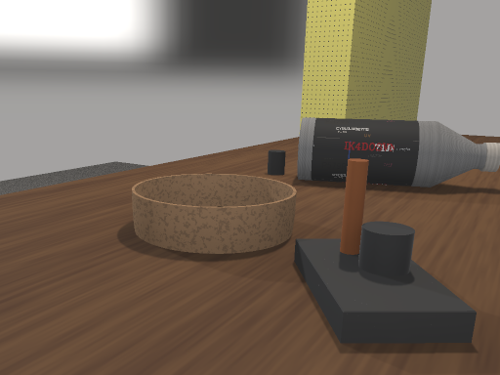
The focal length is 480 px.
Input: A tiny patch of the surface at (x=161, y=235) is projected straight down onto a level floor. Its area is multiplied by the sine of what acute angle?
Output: 4 degrees
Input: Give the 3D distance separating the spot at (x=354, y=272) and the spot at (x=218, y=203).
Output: 19.4 centimeters
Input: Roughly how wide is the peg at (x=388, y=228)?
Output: 2.5 centimeters
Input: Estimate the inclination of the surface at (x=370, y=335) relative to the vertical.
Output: 0 degrees
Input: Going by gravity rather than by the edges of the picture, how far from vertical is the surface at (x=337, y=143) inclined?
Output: 20 degrees
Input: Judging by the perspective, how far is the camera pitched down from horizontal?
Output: 12 degrees
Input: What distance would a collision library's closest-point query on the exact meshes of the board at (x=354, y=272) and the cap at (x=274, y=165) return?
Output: 29.4 centimeters
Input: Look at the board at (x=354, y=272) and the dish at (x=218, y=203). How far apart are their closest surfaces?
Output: 2.6 centimeters
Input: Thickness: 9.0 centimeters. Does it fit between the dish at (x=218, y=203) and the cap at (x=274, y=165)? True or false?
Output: True
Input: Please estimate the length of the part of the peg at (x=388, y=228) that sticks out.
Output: 2.1 centimeters
